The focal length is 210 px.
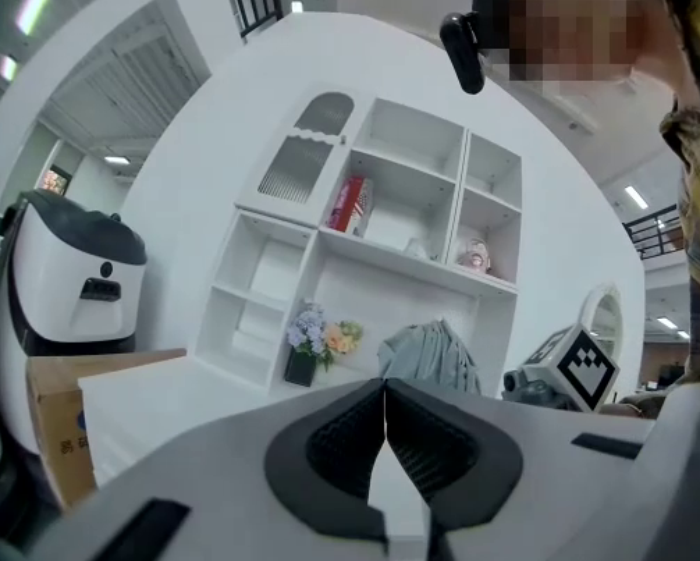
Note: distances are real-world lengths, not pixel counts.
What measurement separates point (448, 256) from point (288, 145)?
0.67 meters

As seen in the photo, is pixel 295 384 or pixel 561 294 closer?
pixel 295 384

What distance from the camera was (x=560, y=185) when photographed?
0.92m

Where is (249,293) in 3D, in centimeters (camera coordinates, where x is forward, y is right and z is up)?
(63.8, -31.2, -3.9)

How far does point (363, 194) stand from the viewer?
71.6 cm

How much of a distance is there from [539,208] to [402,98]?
1.05 metres

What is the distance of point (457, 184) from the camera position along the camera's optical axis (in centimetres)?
64.1

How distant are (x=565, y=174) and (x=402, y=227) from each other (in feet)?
4.54

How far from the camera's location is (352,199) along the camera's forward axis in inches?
28.09

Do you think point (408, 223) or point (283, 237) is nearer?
point (283, 237)

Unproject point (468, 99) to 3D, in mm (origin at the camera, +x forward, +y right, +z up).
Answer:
(1007, 754, 1232)

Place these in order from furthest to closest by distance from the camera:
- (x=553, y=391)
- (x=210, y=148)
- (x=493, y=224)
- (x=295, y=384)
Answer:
1. (x=210, y=148)
2. (x=493, y=224)
3. (x=295, y=384)
4. (x=553, y=391)

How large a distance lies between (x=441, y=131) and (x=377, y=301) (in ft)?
2.62

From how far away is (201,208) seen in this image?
0.93 meters

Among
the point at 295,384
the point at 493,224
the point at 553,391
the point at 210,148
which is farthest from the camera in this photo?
the point at 210,148

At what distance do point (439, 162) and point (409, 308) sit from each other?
74.4 centimetres

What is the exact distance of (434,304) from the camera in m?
0.82

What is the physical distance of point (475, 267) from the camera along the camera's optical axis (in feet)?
2.35

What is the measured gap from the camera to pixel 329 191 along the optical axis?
62.7 cm

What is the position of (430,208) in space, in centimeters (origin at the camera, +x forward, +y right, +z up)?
(83.9, 34.4, 31.7)

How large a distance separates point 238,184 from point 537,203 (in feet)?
5.35

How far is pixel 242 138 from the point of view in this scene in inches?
38.39

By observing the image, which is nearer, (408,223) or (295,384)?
(295,384)
